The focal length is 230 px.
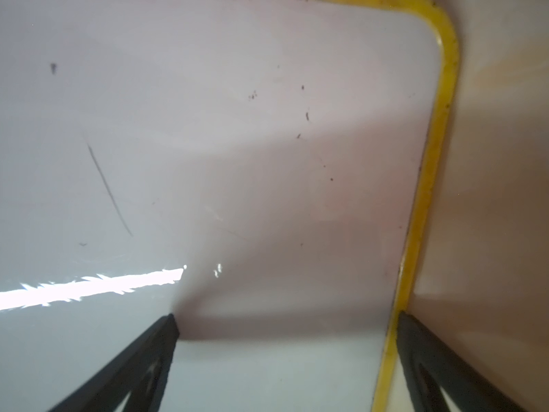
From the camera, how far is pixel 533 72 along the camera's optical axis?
0.066m

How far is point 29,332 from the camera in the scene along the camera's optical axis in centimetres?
9.8

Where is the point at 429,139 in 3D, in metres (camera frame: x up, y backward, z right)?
(0.022, -0.080, 0.055)

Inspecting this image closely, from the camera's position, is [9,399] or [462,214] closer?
[462,214]

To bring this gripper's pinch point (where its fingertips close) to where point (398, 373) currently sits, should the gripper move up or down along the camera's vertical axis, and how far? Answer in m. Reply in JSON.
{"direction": "down", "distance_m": 0.021}

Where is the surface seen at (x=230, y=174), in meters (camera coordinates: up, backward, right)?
(0.010, -0.082, -0.015)

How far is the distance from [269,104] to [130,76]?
0.145ft

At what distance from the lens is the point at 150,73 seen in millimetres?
73

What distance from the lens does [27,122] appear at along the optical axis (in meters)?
0.077

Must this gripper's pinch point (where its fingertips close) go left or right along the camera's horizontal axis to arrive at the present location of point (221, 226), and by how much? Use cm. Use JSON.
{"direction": "left", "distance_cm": 2.3}

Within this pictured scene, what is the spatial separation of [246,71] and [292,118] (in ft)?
0.065

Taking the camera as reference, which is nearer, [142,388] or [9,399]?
[142,388]

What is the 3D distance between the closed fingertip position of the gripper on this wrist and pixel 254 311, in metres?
0.015

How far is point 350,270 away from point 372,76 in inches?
2.67

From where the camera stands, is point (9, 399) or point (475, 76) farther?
point (9, 399)

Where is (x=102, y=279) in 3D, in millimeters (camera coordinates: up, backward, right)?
(-27, -92, -67)

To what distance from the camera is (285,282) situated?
9.7 cm

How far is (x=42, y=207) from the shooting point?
0.084m

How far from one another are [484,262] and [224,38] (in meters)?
0.112

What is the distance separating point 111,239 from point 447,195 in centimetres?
12.7

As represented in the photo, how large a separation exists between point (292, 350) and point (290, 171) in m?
0.076

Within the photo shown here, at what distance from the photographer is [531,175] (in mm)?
70

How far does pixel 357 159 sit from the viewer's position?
81 mm

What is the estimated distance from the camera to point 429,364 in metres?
0.072

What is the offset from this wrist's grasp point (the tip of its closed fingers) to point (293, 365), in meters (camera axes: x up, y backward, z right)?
(-0.019, -0.011, 0.005)
